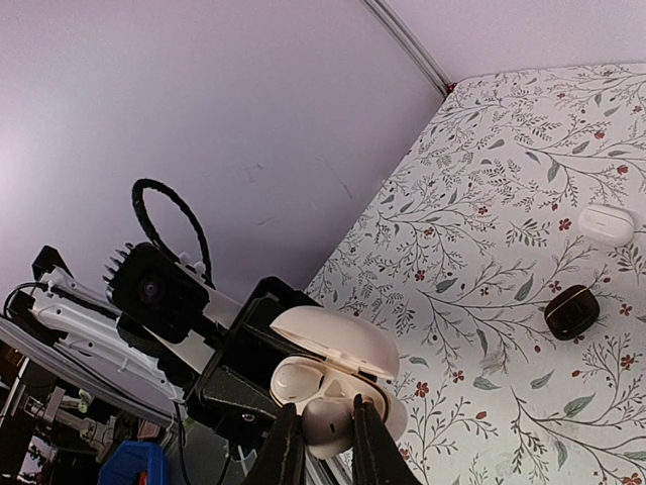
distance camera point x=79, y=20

About 432 mm

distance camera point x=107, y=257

About 568 mm

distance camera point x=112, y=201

About 552 mm

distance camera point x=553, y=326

About 265 mm

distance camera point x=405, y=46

About 699 mm

